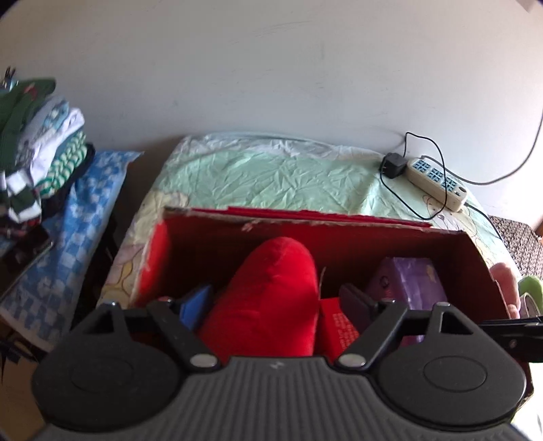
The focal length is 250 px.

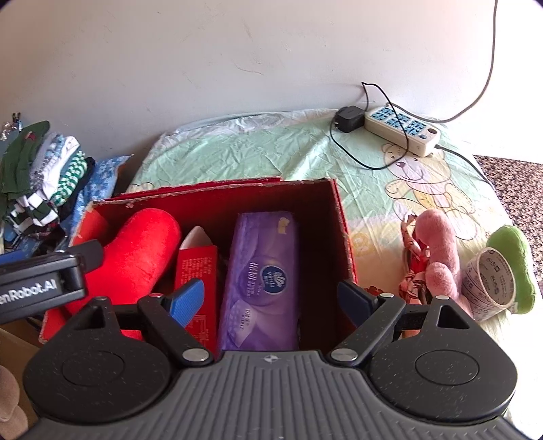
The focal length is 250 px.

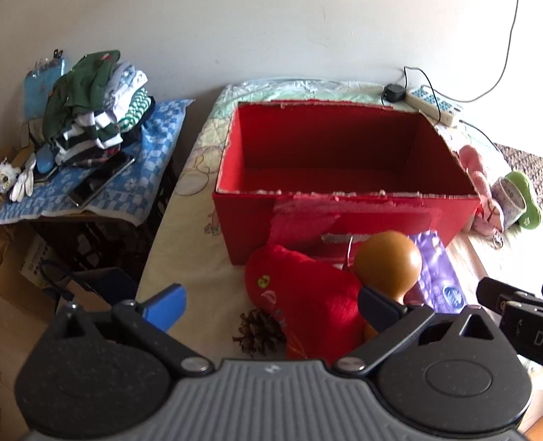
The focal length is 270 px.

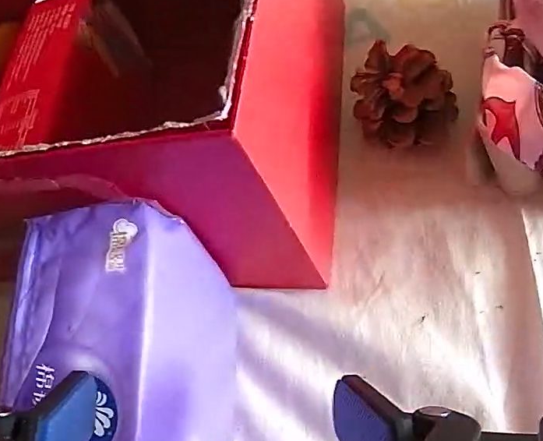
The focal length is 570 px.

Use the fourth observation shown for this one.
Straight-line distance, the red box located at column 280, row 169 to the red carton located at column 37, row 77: 0.146m.
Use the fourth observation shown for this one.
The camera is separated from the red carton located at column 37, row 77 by 0.263m.
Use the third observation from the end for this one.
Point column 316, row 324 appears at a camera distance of 0.258m.
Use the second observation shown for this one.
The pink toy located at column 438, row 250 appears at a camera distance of 0.217m.
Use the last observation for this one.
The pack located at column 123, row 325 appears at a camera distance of 0.175m.
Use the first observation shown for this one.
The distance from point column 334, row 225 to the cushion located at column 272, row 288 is 0.080m.
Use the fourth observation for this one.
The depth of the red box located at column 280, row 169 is 0.194m.
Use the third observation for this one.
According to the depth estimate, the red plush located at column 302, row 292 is 0.200m from the camera.
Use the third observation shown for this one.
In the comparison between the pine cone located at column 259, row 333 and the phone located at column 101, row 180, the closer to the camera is the pine cone.
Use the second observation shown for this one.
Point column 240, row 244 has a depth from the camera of 0.227m.
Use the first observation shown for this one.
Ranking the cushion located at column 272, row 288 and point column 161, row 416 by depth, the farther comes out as the cushion located at column 272, row 288.
